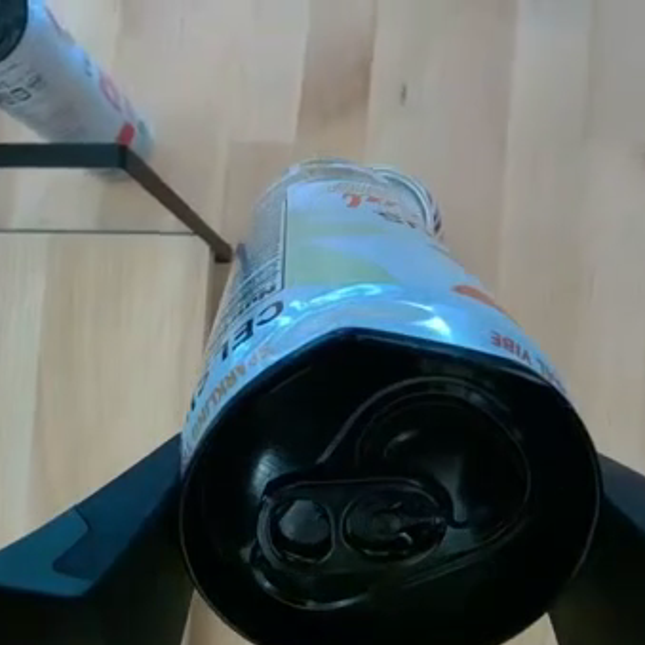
Q: Are the gripper and the slim white-and-orange can at (339, 250) aligned to within 0.05m?
a: No
b: Yes
A: b
